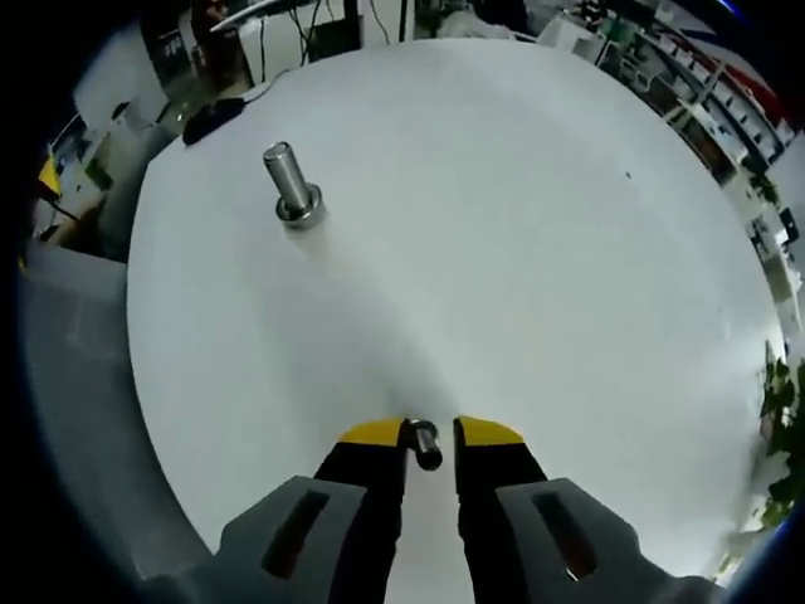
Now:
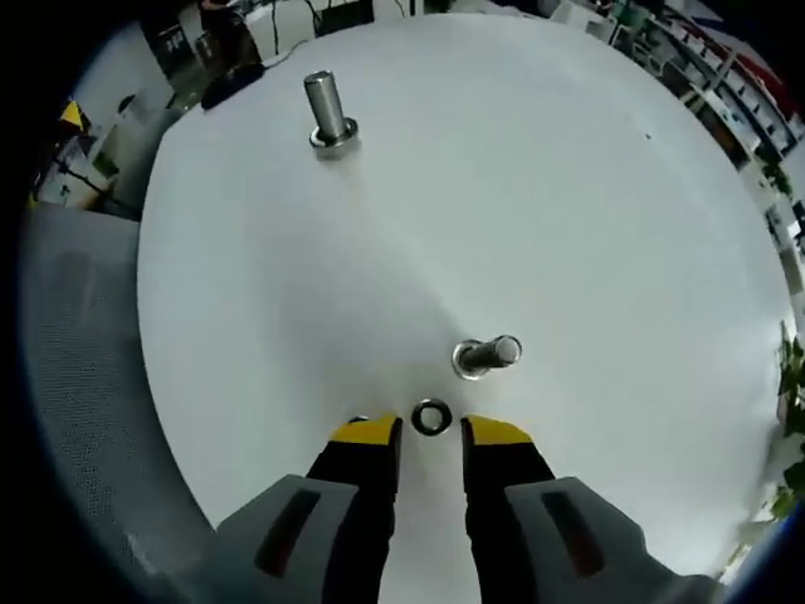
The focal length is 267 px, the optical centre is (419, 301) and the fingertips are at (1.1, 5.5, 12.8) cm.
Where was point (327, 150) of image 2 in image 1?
[293, 222]
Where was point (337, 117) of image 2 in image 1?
[300, 190]
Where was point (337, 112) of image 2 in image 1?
[300, 186]
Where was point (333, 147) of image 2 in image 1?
[300, 220]
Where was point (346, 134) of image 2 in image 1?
[311, 205]
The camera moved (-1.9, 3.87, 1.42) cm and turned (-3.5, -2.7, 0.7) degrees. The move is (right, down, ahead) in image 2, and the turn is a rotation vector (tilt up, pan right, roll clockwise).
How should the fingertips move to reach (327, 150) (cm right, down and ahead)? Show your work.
In image 1: (293, 222)
Lens distortion: too large to triangulate
Estimated depth ≈ 15.6 cm
Right of the camera ≈ -6.4 cm
Down from the camera ≈ -10.5 cm
Offset = (right, down, depth) - fingertips = (-6.4, -10.5, 15.6) - (1.1, 5.5, 12.8) = (-7.5, -16.0, 2.8) cm
Would the fingertips close on that exact spot? no
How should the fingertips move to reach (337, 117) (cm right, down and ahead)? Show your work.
In image 1: (300, 190)
Lens distortion: too large to triangulate
Estimated depth ≈ 14.0 cm
Right of the camera ≈ -5.4 cm
Down from the camera ≈ -12.2 cm
Offset = (right, down, depth) - fingertips = (-5.4, -12.2, 14.0) - (1.1, 5.5, 12.8) = (-6.5, -17.7, 1.2) cm
Would the fingertips close on that exact spot? no
